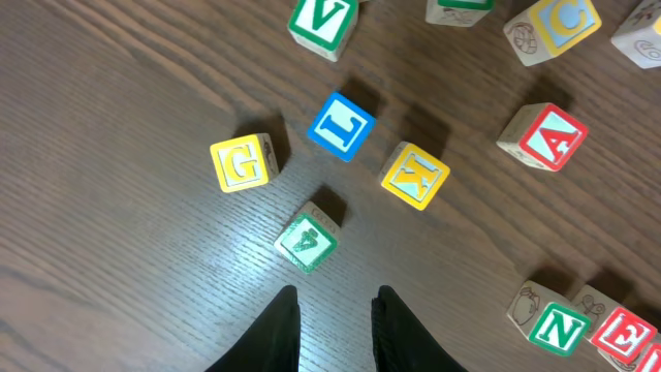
In a mirrored, selfie-style preview of this shot, which way from the green-lettered cube at pixel [308, 239] is the block at pixel [542, 137]: right or left? left
To push the block at pixel [542, 137] off the nearer of the photo's left and right edges, which side of it do I poke, right or left? left
Measuring distance in pixels from the image's bottom edge, which of the block at pixel [542, 137] or the green-lettered cube at pixel [308, 239] is farther? the block
